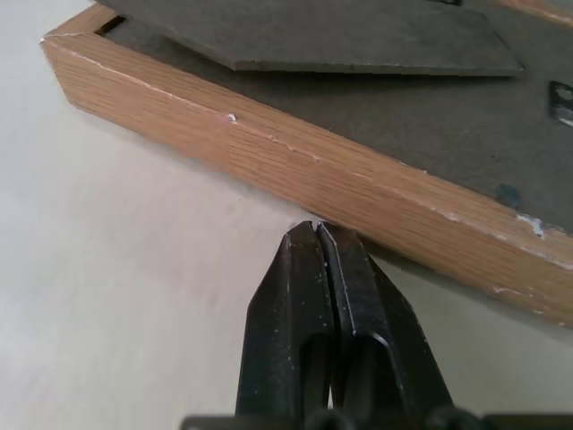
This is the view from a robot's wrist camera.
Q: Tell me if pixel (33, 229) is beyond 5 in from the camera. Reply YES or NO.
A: NO
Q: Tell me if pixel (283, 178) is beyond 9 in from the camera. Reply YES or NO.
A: NO
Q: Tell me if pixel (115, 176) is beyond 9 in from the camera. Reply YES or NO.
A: NO
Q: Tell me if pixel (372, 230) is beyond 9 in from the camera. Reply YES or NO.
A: NO
